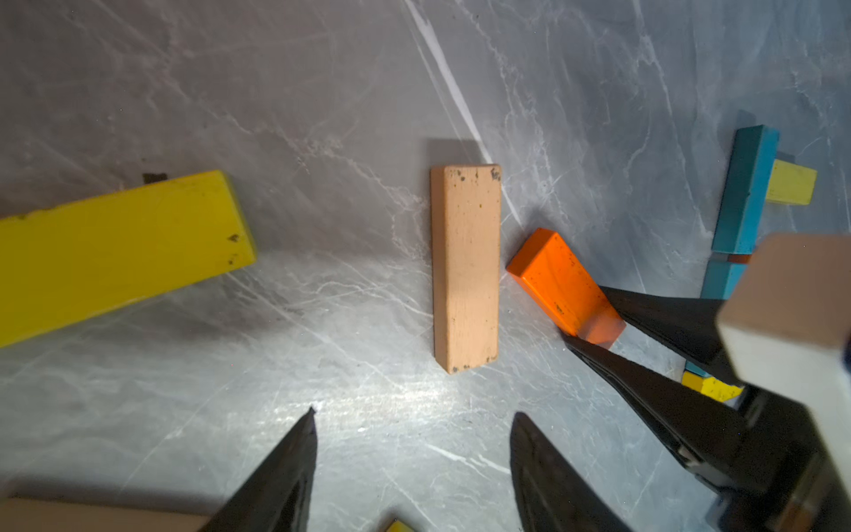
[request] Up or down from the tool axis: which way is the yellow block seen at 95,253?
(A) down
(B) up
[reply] B
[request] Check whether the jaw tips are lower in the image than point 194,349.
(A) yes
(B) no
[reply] A
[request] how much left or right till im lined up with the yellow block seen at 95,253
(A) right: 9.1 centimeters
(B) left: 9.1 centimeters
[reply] B
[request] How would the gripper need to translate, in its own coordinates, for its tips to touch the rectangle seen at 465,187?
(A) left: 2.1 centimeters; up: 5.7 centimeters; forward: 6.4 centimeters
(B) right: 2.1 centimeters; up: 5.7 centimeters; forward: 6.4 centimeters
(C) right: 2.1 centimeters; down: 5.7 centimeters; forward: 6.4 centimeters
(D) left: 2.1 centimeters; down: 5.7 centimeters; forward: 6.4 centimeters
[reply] B
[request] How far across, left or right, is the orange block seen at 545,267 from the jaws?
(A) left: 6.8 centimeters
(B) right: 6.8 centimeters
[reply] B
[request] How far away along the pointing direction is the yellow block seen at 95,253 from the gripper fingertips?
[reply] 1.4 centimeters
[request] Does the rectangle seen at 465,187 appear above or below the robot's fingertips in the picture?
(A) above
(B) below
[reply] A
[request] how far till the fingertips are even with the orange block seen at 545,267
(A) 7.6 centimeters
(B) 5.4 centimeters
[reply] A
